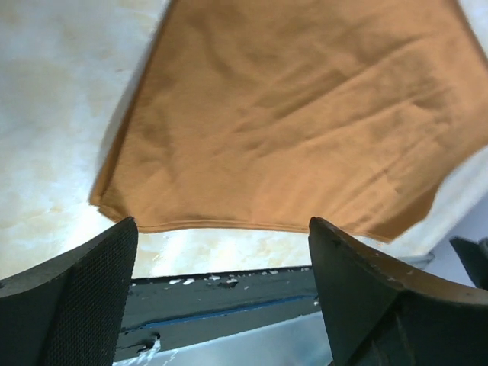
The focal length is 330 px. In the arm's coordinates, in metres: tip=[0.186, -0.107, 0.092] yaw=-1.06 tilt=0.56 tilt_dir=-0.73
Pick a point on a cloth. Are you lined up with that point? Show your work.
Cloth: at (316, 104)
Going straight down, the gripper lands at: (156, 142)
Gap right in the picture ≈ 0.127 m
Gap up in the picture ≈ -0.005 m, after correcting for the viewing angle (in raw pixels, the point is above the landing spot)
Picture right, in the arm's axes = (cos(yaw), sin(yaw)) = (cos(-1.06), sin(-1.06)) = (0.489, -0.872)
Picture up, in the arm's axes = (-sin(yaw), cos(yaw)) = (0.872, 0.489)
Move = gap right × picture right + gap up × picture up = 0.127 × (0.489, -0.872) + (-0.005) × (0.872, 0.489) = (0.058, -0.113) m
New position = tip + move = (0.186, -0.107) + (0.058, -0.113) = (0.244, -0.220) m
Distance to move = √(0.058² + (-0.113)²) = 0.127 m
Lined up (within 0.02 m)? 0.127 ≥ 0.02, so no
